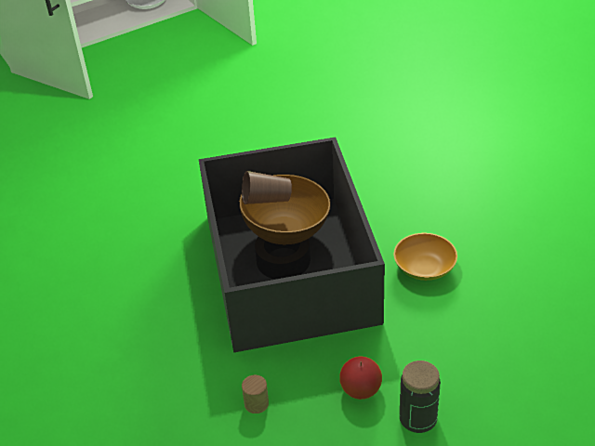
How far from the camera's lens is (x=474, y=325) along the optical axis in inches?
71.67

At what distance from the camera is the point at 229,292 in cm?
168.7

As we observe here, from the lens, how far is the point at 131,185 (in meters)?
2.190

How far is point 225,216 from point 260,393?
0.542m

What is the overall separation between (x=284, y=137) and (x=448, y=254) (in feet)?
1.854

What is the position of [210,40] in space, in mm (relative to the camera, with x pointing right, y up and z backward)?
(-248, 521, -2650)

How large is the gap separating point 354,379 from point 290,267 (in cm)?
33.5

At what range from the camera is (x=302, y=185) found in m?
1.996

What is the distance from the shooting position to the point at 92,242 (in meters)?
2.050

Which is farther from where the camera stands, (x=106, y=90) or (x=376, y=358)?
(x=106, y=90)

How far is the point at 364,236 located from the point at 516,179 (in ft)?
1.665

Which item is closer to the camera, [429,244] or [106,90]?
[429,244]

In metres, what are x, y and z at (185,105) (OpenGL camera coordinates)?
(-0.292, 0.306, -2.419)

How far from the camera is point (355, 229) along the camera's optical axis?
1.905 meters

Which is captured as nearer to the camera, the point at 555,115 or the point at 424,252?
the point at 424,252

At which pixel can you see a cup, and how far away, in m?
(265, 189), 1.888 m

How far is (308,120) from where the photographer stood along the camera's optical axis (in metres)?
2.345

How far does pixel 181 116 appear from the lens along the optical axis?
238.4cm
